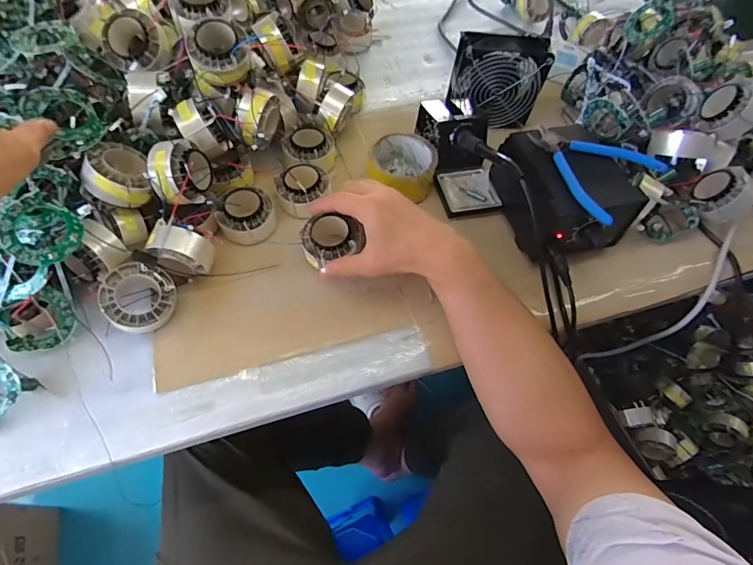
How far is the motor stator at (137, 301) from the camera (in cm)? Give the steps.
Opposite edges: (96, 297), (177, 297)
Actual size: about 8.2 cm
Apparent size = 177 - 96 = 81 px
Focal length: about 420 px
Depth = focal length * actual size / apparent size = 420 * 8.2 / 81 = 42.5 cm
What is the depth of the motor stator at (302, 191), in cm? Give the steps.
Opposite edges: (275, 188), (331, 188)
Actual size: about 7.0 cm
Apparent size = 331 - 275 = 56 px
Depth = focal length * actual size / apparent size = 420 * 7.0 / 56 = 52.5 cm
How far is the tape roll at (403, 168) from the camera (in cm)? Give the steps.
Opposite edges: (372, 146), (433, 179)
Actual size: about 9.1 cm
Apparent size = sqrt((433 - 372)^2 + (179 - 146)^2) = 69 px
Depth = focal length * actual size / apparent size = 420 * 9.1 / 69 = 55.4 cm
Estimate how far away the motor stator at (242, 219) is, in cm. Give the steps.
Opposite edges: (215, 215), (276, 215)
Actual size: about 7.2 cm
Apparent size = 276 - 215 = 61 px
Depth = focal length * actual size / apparent size = 420 * 7.2 / 61 = 49.6 cm
